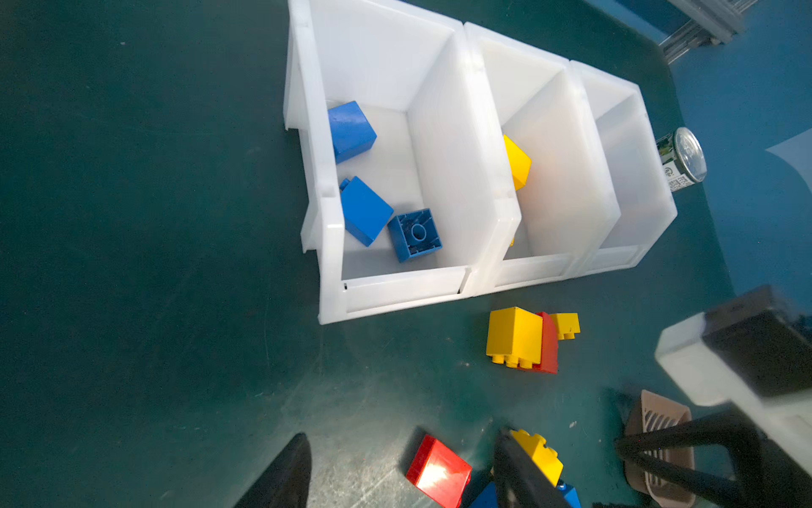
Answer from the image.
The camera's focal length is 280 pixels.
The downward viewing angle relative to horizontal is 60°.
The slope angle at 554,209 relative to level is 89°.
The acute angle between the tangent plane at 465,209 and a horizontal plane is 88°.
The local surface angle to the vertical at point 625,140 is 1°.
